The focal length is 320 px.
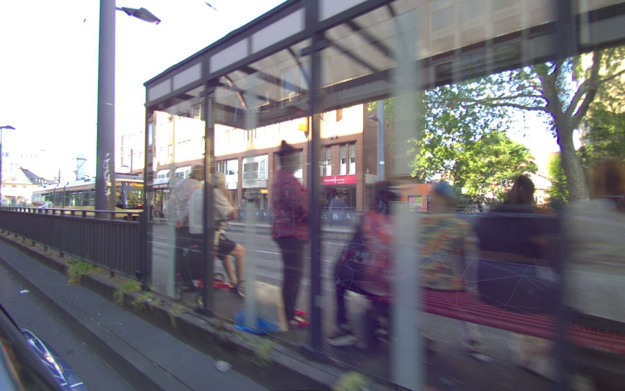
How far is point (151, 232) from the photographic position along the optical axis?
54.2 feet

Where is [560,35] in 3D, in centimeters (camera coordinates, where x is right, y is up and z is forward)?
(107, 65, 138)

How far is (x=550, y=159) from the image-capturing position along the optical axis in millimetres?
54611

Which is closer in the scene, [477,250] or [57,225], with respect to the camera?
[57,225]

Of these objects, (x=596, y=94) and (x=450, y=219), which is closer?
(x=596, y=94)

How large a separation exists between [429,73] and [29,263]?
8760mm

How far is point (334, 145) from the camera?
2120mm

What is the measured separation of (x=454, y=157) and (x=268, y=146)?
51.2 ft

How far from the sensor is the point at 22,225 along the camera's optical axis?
9.32 metres

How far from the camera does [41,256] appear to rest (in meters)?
6.96

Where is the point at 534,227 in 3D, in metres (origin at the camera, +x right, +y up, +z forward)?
(1.20, -0.17, 1.72)

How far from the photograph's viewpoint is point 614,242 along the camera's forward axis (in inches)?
56.1

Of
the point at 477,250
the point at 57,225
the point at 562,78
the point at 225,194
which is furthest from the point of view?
the point at 477,250

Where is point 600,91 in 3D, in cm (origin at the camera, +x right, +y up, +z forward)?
(117, 40, 130)

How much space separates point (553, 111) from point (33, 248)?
2055 centimetres

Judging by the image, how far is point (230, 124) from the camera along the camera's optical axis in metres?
4.98

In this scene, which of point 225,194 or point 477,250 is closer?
point 225,194

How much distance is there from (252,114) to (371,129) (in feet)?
81.1

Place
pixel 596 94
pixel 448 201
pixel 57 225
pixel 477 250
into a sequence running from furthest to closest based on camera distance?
pixel 477 250 → pixel 57 225 → pixel 448 201 → pixel 596 94

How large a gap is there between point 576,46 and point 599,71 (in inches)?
5.3

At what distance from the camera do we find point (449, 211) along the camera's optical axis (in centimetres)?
215

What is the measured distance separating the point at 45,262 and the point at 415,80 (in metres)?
7.93

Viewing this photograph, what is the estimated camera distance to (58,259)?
6275 mm
